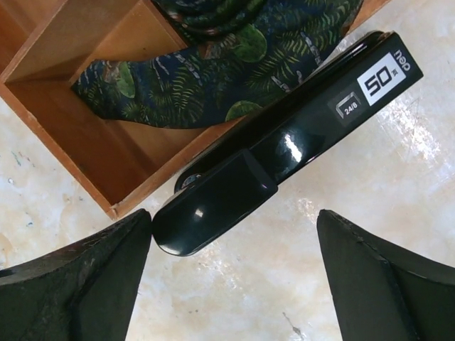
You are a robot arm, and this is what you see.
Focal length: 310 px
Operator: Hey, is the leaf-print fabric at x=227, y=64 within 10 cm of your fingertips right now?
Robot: yes
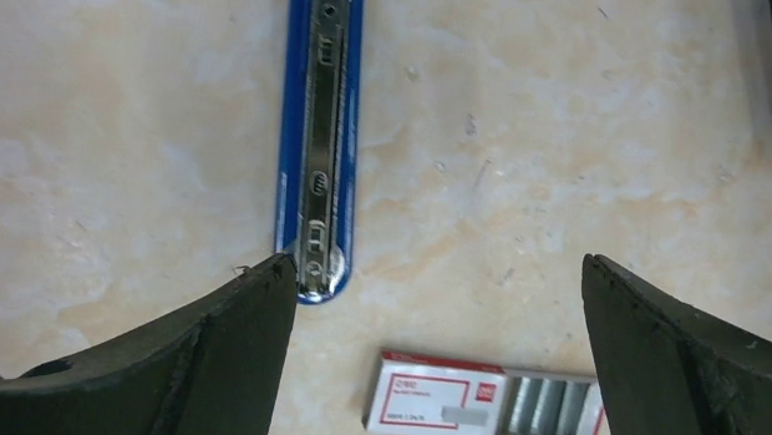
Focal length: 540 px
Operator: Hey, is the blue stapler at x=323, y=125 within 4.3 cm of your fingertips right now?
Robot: no
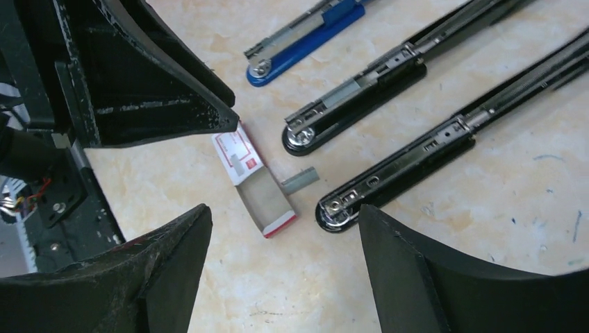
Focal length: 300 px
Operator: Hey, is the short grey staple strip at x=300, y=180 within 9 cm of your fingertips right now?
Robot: no
